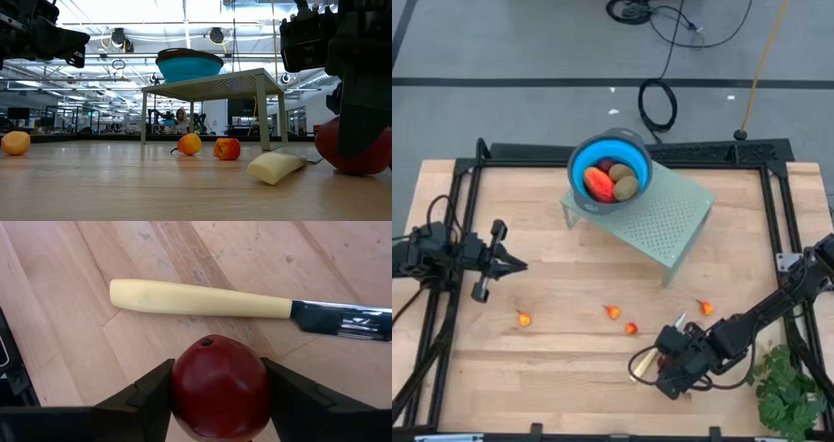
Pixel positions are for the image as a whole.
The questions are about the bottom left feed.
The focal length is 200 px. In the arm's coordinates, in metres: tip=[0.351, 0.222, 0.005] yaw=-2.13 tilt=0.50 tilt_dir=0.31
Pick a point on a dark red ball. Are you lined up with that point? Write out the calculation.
Dark red ball: at (221, 384)
Spot straight below the gripper: (215, 366)
Gap right in the image ≈ 0.013 m
Gap up in the image ≈ 0.001 m
Image right, in the arm's axes = (cos(yaw), sin(yaw)) = (cos(-2.13), sin(-2.13)) = (-0.531, -0.848)
Image up, in the arm's axes = (-sin(yaw), cos(yaw)) = (0.848, -0.531)
Move = gap right · image right + gap up · image up = 0.013 · (-0.531, -0.848) + 0.001 · (0.848, -0.531) = (-0.006, -0.012) m
New position = tip + move = (0.351, 0.222) + (-0.006, -0.012) = (0.345, 0.210) m
Length of the move = √((-0.006)² + (-0.012)²) = 0.013 m
Lined up (within 0.02 m)? 0.013 < 0.02, so yes
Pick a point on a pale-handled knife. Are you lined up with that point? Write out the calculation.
Pale-handled knife: at (196, 298)
Spot straight below the gripper: (215, 366)
Gap right in the image ≈ -0.010 m
Gap up in the image ≈ 0.037 m
Image right, in the arm's axes = (cos(yaw), sin(yaw)) = (cos(-2.13), sin(-2.13)) = (-0.531, -0.848)
Image up, in the arm's axes = (-sin(yaw), cos(yaw)) = (0.848, -0.531)
Move = gap right · image right + gap up · image up = -0.010 · (-0.531, -0.848) + 0.037 · (0.848, -0.531) = (0.037, -0.011) m
New position = tip + move = (0.351, 0.222) + (0.037, -0.011) = (0.388, 0.211) m
Length of the move = √(0.037² + (-0.011)²) = 0.039 m
Lined up (within 0.02 m)? 0.039 ≥ 0.02, so no
